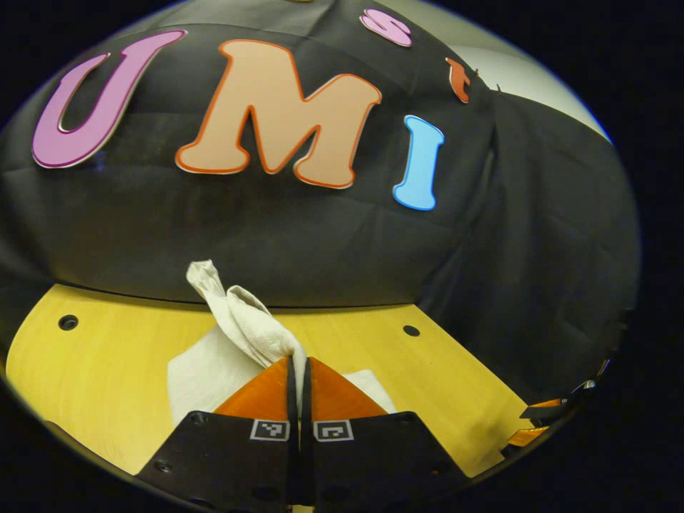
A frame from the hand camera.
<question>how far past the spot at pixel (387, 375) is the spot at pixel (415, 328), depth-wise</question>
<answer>20.7 centimeters</answer>
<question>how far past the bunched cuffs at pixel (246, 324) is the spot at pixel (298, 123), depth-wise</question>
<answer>15.5 centimeters</answer>
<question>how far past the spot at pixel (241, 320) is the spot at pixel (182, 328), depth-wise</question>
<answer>18.5 centimeters</answer>
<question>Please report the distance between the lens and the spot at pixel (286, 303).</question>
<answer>48.7 centimeters</answer>
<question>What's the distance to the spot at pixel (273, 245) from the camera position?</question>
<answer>40.0 centimeters</answer>
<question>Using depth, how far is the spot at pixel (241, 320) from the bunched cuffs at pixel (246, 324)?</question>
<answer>0.5 centimeters</answer>
